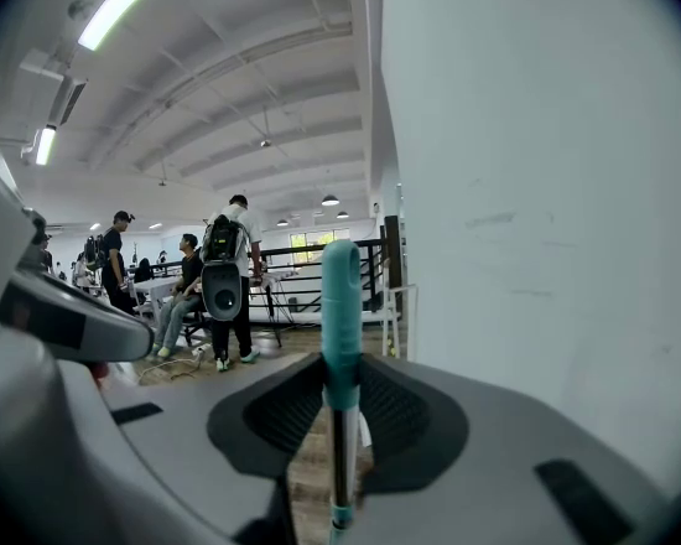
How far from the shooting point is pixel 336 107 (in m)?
2.672

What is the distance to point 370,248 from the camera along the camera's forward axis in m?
2.102

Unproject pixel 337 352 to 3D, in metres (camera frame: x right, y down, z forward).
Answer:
(-0.002, 0.045, 0.103)

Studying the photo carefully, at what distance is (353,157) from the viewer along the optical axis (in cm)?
465.2

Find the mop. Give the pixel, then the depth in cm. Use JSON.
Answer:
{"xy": [342, 349], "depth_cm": 10.2}

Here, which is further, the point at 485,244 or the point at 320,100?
the point at 320,100

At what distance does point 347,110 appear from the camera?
281.0 centimetres

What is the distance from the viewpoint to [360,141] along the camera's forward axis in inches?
154.23

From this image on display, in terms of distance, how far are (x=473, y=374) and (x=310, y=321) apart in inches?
81.84

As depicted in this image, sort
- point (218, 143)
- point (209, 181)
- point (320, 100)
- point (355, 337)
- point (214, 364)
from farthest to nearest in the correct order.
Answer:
point (209, 181)
point (218, 143)
point (320, 100)
point (214, 364)
point (355, 337)

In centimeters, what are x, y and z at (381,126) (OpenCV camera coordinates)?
(39.5, -138.9, 146.9)

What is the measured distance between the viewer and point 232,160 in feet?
12.655

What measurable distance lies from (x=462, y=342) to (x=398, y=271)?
1.733 m

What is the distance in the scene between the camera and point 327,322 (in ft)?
0.339

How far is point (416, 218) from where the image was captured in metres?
0.700

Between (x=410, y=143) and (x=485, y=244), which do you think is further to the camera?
(x=410, y=143)

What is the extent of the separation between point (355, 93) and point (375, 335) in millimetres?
3617

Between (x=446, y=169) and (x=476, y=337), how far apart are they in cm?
38.1
